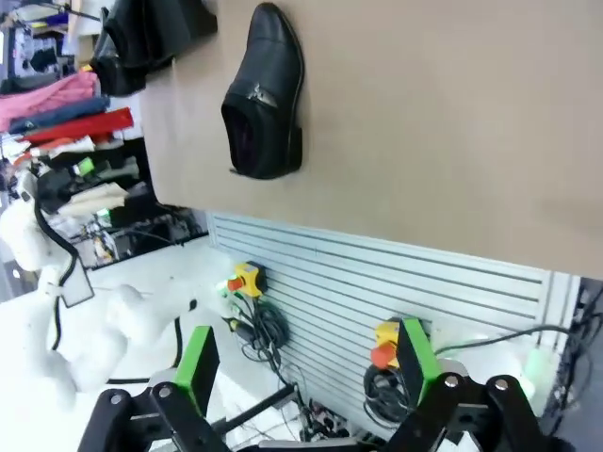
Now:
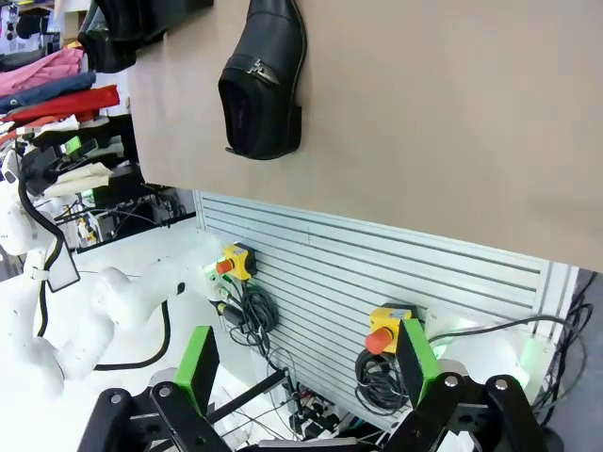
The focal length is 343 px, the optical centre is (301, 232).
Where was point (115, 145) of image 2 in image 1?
[130, 166]
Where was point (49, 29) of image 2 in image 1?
[64, 52]
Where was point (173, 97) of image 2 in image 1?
[183, 120]
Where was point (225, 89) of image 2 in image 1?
[228, 114]
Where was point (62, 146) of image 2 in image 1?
[75, 167]
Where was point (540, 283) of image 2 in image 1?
[542, 294]
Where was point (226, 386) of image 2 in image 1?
[240, 403]
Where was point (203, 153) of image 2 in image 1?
[213, 174]
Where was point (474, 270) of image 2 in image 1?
[476, 283]
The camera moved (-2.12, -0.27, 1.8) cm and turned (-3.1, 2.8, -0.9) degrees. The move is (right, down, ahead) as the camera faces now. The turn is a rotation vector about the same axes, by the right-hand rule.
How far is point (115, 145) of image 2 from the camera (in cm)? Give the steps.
Match in image 1: (130, 166)
Lens distortion: too large to triangulate
Depth by eye ≈ 185.9 cm
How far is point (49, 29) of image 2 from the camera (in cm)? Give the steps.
Match in image 1: (64, 52)
Lens distortion: too large to triangulate
Depth by eye ≈ 415.3 cm
